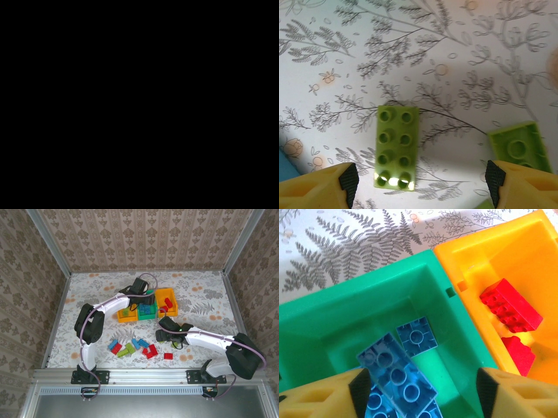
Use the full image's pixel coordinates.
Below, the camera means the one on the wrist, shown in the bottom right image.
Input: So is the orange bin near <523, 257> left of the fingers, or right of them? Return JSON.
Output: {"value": "right"}
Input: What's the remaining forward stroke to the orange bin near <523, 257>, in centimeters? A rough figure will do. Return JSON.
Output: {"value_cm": 12}
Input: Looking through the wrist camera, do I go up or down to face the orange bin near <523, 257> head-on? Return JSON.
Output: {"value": "up"}
